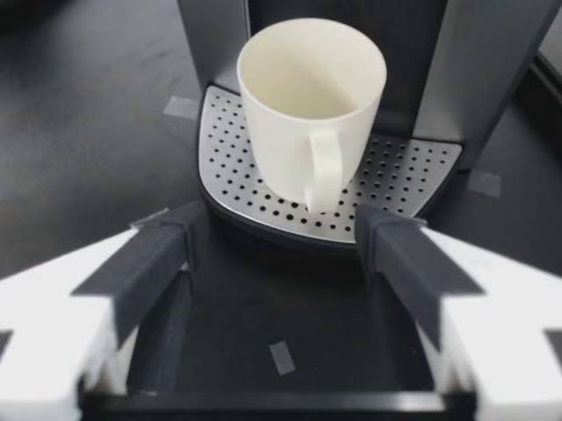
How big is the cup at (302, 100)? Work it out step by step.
True span ~ 10.7 cm
Opposite edges: (274, 190), (328, 20)
Span in the image = sqrt((328 - 274)**2 + (190 - 20)**2) = 178 px
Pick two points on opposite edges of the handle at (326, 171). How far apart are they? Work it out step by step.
True span ~ 1.4 cm
Opposite edges: (313, 170), (341, 173)
Span in the image = sqrt((341 - 313)**2 + (173 - 170)**2) = 28 px
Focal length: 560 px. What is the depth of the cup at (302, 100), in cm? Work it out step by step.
Depth = focal length * true span / span in the image = 560 * 10.7 / 178 = 33.7 cm
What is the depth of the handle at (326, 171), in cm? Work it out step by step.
Depth = focal length * true span / span in the image = 560 * 1.4 / 28 = 28.0 cm
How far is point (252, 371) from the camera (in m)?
0.32
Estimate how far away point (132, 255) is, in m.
0.09
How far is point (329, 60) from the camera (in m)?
0.33
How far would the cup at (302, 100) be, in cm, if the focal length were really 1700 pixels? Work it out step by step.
Depth = focal length * true span / span in the image = 1700 * 10.7 / 178 = 102.2 cm
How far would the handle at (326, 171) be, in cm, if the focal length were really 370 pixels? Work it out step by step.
Depth = focal length * true span / span in the image = 370 * 1.4 / 28 = 18.5 cm
